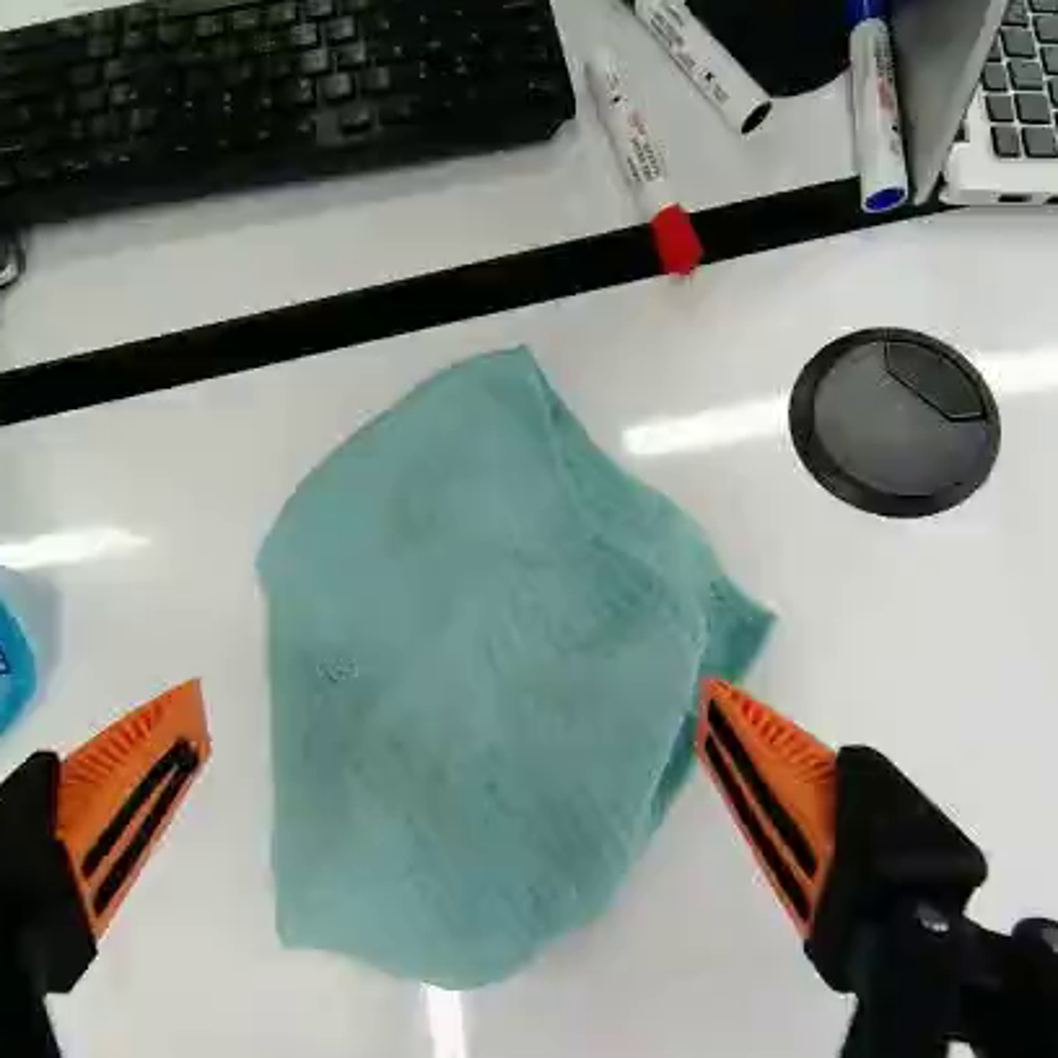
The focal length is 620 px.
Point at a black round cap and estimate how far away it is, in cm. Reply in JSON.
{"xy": [895, 423], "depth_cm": 27.8}
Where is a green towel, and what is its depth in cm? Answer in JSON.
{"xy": [504, 618], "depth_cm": 24.4}
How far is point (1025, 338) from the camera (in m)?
0.281
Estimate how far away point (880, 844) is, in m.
0.108
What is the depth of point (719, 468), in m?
0.284
